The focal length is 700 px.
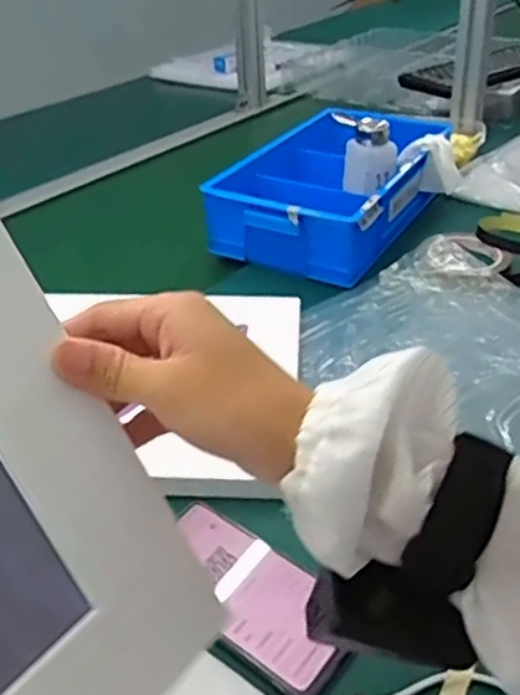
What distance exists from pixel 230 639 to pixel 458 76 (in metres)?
0.924

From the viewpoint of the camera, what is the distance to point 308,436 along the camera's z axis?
10.53 inches

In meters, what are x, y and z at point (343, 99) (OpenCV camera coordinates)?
(0.162, -0.483, 1.341)

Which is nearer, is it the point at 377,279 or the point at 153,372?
the point at 153,372

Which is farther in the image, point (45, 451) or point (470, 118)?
point (470, 118)

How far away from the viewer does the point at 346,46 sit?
1.527 metres

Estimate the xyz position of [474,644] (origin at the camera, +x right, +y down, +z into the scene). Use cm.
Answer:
(8.6, 11.8, 28.7)

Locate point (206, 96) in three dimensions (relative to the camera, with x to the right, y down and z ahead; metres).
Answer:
(-0.120, -0.566, 1.550)

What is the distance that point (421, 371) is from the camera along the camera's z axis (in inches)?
11.29

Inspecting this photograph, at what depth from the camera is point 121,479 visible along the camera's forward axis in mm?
309

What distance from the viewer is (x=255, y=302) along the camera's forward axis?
70.2 centimetres

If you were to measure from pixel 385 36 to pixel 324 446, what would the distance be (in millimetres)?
1480

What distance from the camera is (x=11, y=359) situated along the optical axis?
28.5cm

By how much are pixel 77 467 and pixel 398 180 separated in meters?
0.625

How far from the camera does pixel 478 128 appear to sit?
104.8cm

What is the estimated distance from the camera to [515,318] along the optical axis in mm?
700

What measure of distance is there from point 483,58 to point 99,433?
951 millimetres

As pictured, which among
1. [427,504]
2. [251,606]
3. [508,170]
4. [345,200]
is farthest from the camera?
[508,170]

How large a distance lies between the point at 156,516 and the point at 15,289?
0.379 ft

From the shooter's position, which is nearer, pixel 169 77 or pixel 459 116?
pixel 459 116

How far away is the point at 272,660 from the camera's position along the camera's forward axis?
41.7 centimetres

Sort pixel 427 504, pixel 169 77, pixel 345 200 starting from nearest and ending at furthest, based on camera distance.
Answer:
pixel 427 504
pixel 345 200
pixel 169 77

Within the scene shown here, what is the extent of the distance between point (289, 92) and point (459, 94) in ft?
1.480
